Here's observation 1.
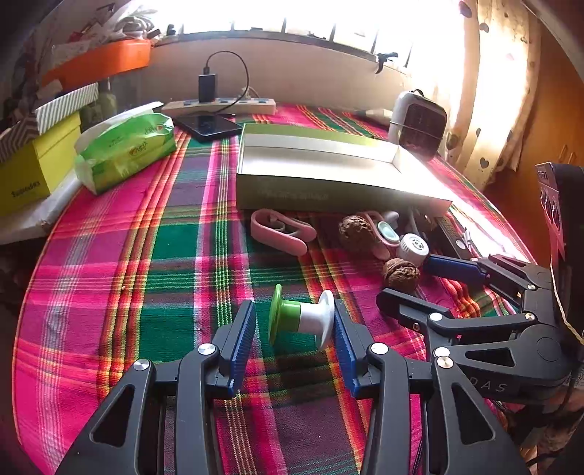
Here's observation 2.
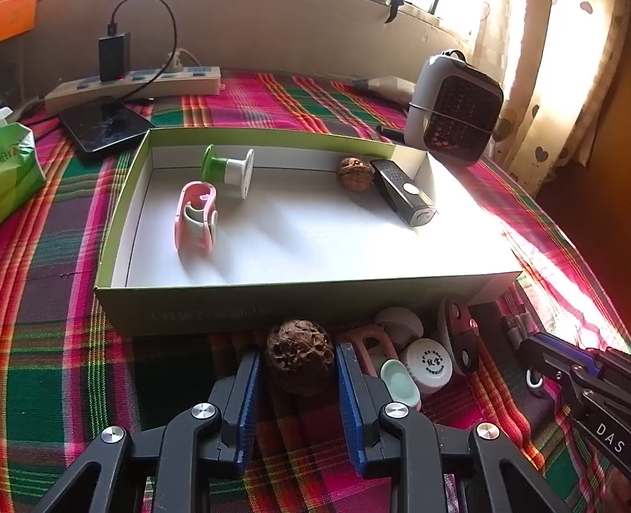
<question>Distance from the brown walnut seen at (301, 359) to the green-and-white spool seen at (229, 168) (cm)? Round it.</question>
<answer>13</answer>
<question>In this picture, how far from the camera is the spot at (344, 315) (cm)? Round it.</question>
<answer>15</answer>
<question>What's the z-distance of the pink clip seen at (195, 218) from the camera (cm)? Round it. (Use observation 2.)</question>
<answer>17</answer>
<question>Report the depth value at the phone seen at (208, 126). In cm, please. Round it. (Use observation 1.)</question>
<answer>31</answer>
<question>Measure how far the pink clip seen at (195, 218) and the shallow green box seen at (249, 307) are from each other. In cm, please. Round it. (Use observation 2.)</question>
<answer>7</answer>
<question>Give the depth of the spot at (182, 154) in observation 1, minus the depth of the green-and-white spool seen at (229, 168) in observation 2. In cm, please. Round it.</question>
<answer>7</answer>
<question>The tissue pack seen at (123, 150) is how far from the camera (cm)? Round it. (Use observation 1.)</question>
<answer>19</answer>
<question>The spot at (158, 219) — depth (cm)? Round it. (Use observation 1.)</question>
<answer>17</answer>
